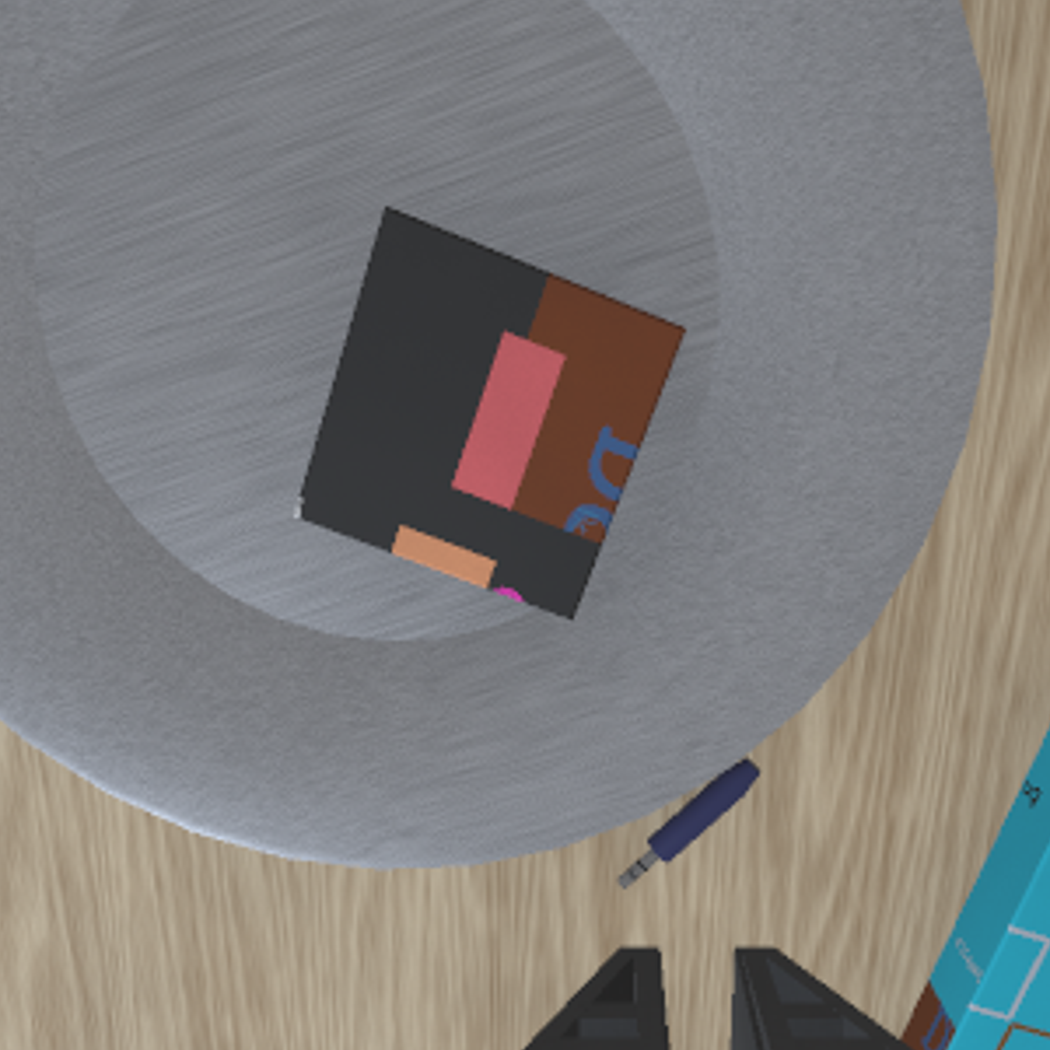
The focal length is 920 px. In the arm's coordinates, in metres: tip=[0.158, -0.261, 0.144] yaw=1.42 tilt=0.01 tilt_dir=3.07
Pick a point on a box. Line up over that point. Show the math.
Box: at (484, 414)
Spot straight below the gripper: (649, 681)
Offset right in the picture ≈ -0.034 m
Offset up in the picture ≈ 0.063 m
Picture right, in the arm's axes = (cos(yaw), sin(yaw)) = (cos(1.42), sin(1.42)) = (0.150, 0.989)
Picture up, in the arm's axes = (-sin(yaw), cos(yaw)) = (-0.989, 0.150)
Move = offset right · picture right + offset up · picture up = -0.034 · (0.150, 0.989) + 0.063 · (-0.989, 0.150) = (-0.067, -0.024) m
New position = tip + move = (0.158, -0.261) + (-0.067, -0.024) = (0.091, -0.285) m
Length of the move = √((-0.067)² + (-0.024)²) = 0.071 m
Lined up before moving (within 0.02 m)? 0.071 ≥ 0.02, so no
